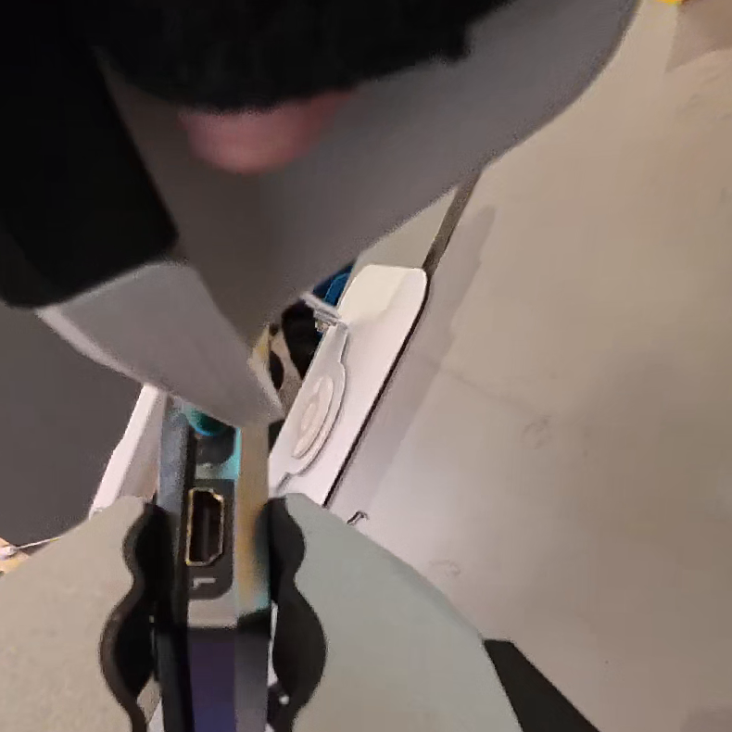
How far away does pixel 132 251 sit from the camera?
65mm

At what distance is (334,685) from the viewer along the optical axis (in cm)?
8.1

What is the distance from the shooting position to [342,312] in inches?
24.36

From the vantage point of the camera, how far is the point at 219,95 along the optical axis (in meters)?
0.06

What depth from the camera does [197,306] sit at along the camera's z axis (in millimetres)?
75

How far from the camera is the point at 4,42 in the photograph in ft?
0.16

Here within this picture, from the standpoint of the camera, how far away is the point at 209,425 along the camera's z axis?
12.6cm

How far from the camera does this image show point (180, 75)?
0.06 m

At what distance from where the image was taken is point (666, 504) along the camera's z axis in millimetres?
238
